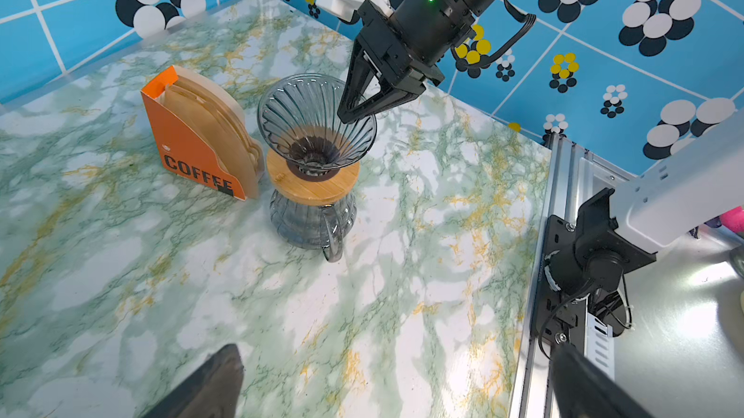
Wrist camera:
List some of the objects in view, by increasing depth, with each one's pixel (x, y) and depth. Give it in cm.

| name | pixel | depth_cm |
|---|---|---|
| glass coffee carafe | [284, 127] | 31.7 |
| orange coffee filter box | [182, 151] | 37.6 |

